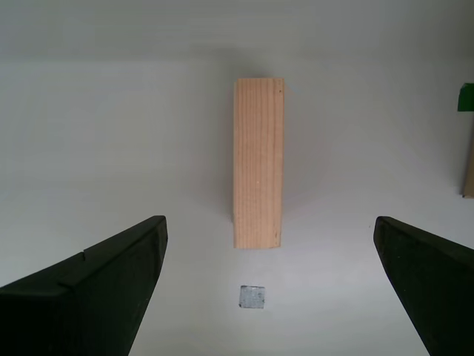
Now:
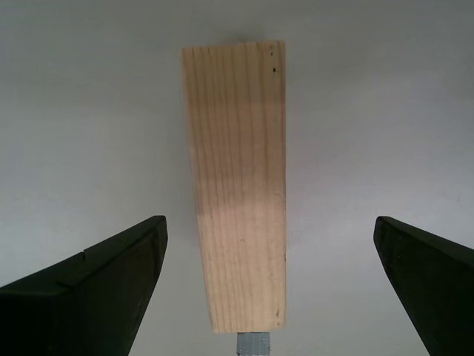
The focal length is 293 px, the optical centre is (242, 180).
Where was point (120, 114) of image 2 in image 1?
[178, 119]
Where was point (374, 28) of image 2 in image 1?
[333, 79]
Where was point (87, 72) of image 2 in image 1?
[161, 92]
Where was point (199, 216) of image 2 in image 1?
[235, 168]
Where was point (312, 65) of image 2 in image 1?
[298, 97]
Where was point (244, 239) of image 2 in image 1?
[259, 183]
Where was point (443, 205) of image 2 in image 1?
[381, 190]
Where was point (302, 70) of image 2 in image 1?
[292, 100]
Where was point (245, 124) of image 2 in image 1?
[264, 117]
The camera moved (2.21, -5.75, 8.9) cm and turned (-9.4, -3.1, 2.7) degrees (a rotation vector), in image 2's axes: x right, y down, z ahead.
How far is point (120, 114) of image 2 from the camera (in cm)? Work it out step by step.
Match in image 1: (178, 119)
Lens distortion: small
With the camera's turn undone = (178, 119) rotated by (9.4, 3.1, -2.7) degrees = (188, 70)
Shift in x = 188 - 120 = 68 px
Pixels from centre = 188 - 242 = -54 px
Depth = (focal length * move right - pixels from centre * move ahead) / shift = (293 * 2.21 - (-54) * 8.9) / 68 = (647.53 - (-480.6)) / 68 = 1128.13 / 68 = 16.6 cm
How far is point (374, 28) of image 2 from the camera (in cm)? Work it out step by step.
Match in image 1: (333, 79)
Lens distortion: small
With the camera's turn undone = (333, 79) rotated by (9.4, 3.1, -2.7) degrees = (352, 14)
Shift in x = 352 - 374 = -22 px
Pixels from centre = 352 - 242 = 110 px
Depth = (focal length * move right - pixels from centre * move ahead) / shift = (293 * 2.21 - 110 * 8.9) / (-22) = (647.53 - 979) / (-22) = -331.47 / (-22) = 15.1 cm
